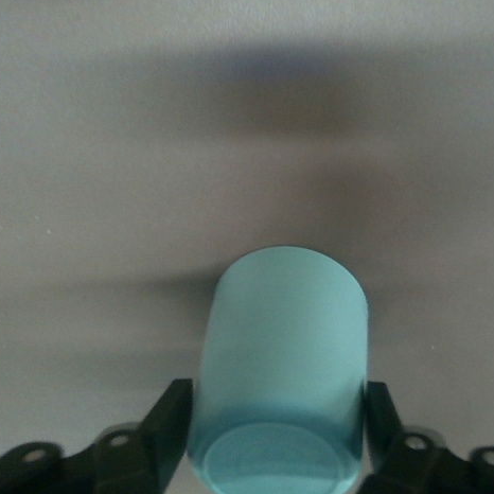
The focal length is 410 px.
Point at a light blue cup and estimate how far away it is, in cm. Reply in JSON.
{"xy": [277, 435], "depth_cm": 12.4}
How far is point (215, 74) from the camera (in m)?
0.153
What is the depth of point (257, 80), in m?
0.154
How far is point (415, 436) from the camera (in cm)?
11.4
